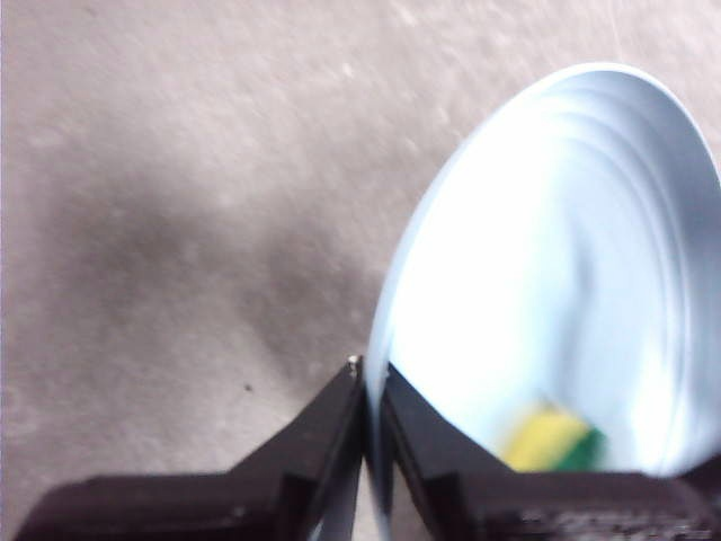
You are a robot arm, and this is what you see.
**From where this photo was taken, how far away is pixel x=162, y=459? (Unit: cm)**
About 23.8 centimeters.

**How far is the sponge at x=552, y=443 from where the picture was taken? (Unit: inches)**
About 7.1 inches.

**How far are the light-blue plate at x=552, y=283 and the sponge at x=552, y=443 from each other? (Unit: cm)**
About 5.6 centimeters.

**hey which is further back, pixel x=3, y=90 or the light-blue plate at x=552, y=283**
Pixel x=3, y=90.

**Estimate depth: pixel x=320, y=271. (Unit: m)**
About 0.292 meters.

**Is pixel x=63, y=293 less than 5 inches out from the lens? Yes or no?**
No.

